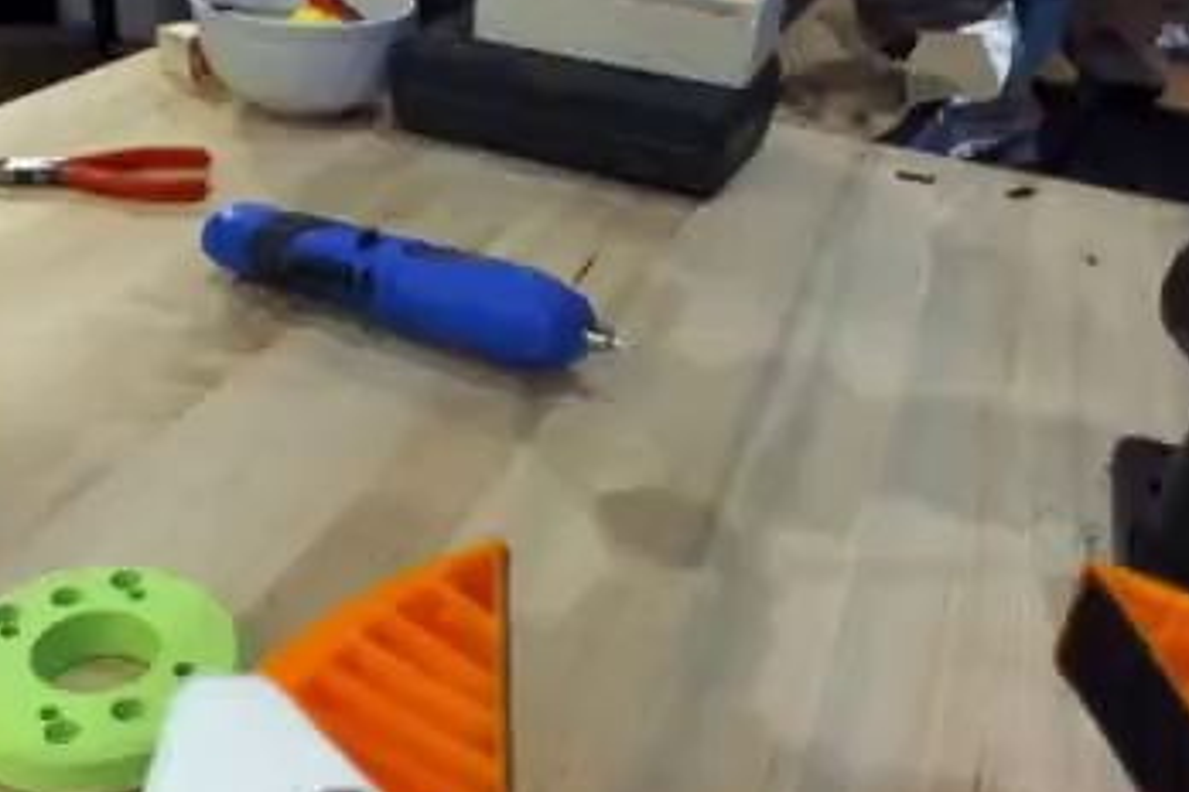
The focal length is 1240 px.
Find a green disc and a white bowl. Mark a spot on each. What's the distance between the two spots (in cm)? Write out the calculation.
Green disc: pixel (52, 732), depth ≈ 35.8 cm
White bowl: pixel (295, 66), depth ≈ 80.3 cm
Difference across the image ≈ 36.1 cm
Depth difference = 80.3 - 35.8 = 44.5 cm
Straight-line distance = √(difference across the image² + depth difference²) = √(36.1² + 44.5²) = 57.3 cm
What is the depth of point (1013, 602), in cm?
47.6
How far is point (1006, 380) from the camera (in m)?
0.629
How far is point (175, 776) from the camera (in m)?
0.140
